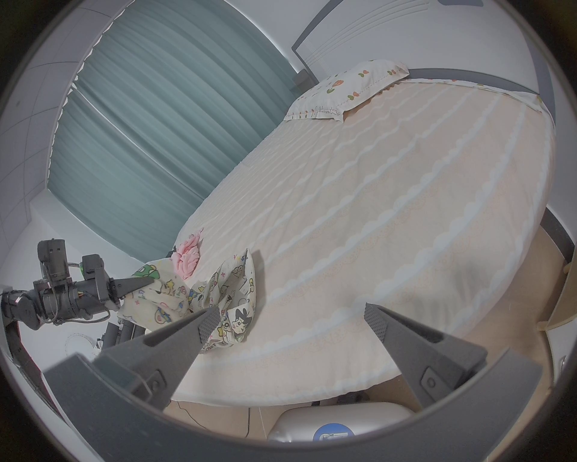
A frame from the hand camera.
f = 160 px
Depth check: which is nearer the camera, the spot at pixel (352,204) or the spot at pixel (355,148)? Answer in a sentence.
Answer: I'd say the spot at pixel (352,204).
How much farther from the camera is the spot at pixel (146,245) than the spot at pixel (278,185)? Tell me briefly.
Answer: Just about 132.5 centimetres.
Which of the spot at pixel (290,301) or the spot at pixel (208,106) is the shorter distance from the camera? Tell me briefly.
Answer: Closer: the spot at pixel (290,301)
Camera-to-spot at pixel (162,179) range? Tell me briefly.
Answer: 138.6 centimetres, roughly.
